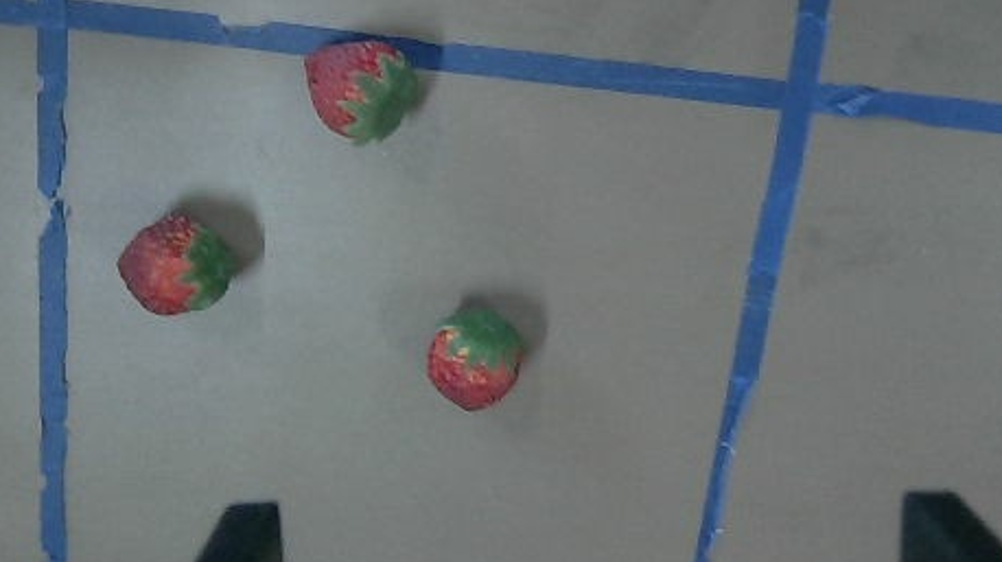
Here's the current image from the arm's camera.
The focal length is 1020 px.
Estimate the strawberry located at x=178, y=263's real width, not how big it looks in the image. Tell me briefly. Answer: About 1.3 inches across.
What is the distance between the camera and the strawberry located at x=178, y=263? Tell me briefly. Answer: It's roughly 12.6 inches from the lens.
